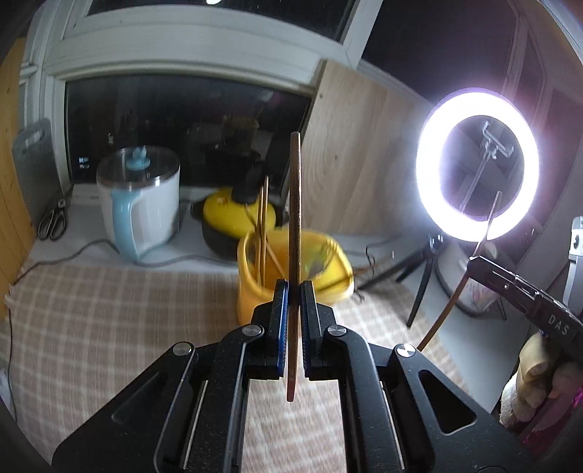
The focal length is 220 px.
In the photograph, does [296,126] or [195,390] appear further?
[296,126]

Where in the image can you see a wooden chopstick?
(294,204)

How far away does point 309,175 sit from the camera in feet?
1.612

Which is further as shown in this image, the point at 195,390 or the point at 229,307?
the point at 229,307

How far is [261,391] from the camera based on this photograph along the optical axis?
0.251 meters

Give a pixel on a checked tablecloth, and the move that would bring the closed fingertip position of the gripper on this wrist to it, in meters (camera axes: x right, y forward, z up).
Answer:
(109, 309), offset (-0.288, 0.121, -0.091)

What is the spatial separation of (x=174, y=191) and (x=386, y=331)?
493mm

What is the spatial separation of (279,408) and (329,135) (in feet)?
1.664

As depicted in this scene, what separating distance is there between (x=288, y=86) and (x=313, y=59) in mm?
83

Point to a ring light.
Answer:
(477, 178)

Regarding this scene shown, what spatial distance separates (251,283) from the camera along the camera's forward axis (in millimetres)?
229

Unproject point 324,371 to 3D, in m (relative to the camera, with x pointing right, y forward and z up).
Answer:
(0.011, 0.066, -0.048)

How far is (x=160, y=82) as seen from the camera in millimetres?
344

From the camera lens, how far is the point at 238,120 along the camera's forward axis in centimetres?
46.9

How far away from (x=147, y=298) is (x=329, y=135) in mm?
474

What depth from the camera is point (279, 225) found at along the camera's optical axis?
44.8cm

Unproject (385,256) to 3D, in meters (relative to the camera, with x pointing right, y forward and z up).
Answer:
(0.268, 0.605, -0.075)

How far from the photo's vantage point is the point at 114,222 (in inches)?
10.23

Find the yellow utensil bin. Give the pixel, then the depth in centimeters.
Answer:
[251,291], 22.7 centimeters

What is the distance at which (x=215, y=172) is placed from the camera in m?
0.539

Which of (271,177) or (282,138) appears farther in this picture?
(271,177)

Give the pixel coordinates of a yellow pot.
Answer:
[226, 215]
